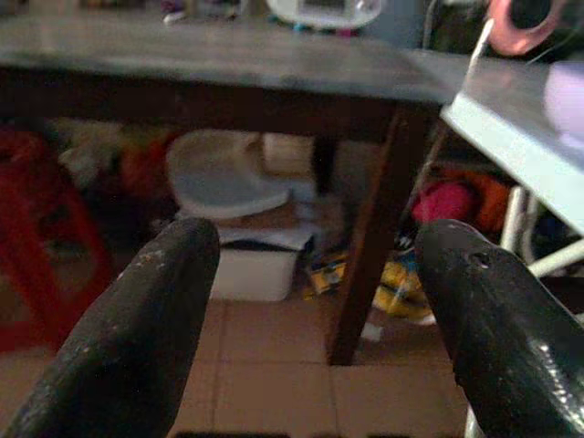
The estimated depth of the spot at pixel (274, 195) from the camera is 979 millimetres.
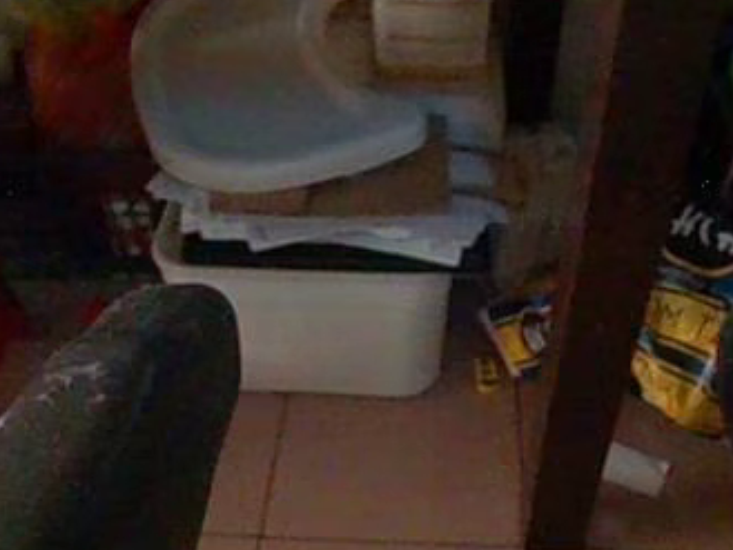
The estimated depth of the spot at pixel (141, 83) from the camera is 1023 millimetres.
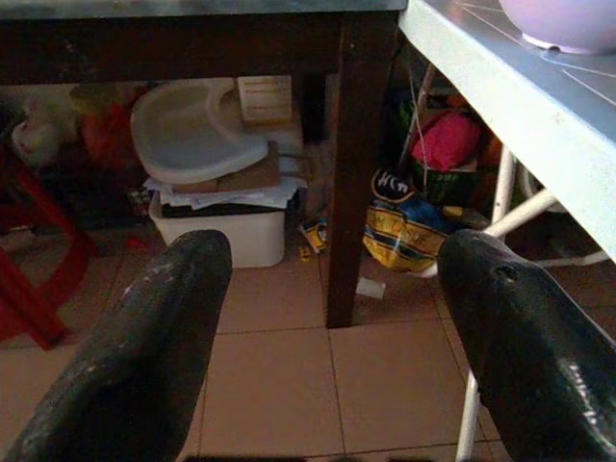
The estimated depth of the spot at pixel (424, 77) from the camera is 863 millimetres.
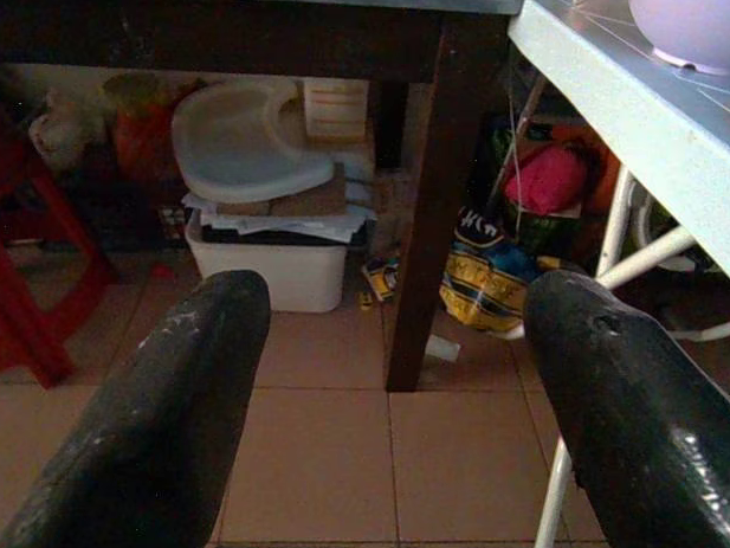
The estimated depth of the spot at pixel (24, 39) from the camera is 473 millimetres.
